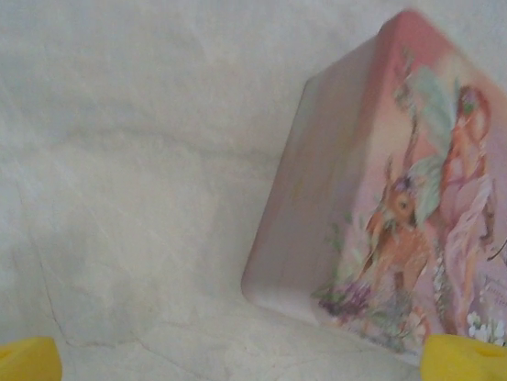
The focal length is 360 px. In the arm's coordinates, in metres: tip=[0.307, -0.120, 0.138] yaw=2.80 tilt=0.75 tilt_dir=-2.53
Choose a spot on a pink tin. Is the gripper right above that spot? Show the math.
Pink tin: pixel (395, 236)
Spot straight below the gripper: (133, 309)
Offset right in the image: about 0.103 m
Offset up in the image: about 0.037 m
Image right, in the arm's axes = (cos(yaw), sin(yaw)) = (cos(2.80), sin(2.80)) = (-0.942, 0.335)
Image up, in the arm's axes = (-sin(yaw), cos(yaw)) = (-0.335, -0.942)
Move = offset right * image right + offset up * image up = 0.103 * (-0.942, 0.335) + 0.037 * (-0.335, -0.942) = (-0.109, 0.000) m
Goal = tip + move = (0.307, -0.120) + (-0.109, 0.000) = (0.198, -0.120) m
Length of the move = sqrt((-0.109)^2 + 0.000^2) = 0.109 m
Lined up (within 0.02 m)? 0.109 >= 0.02, so no
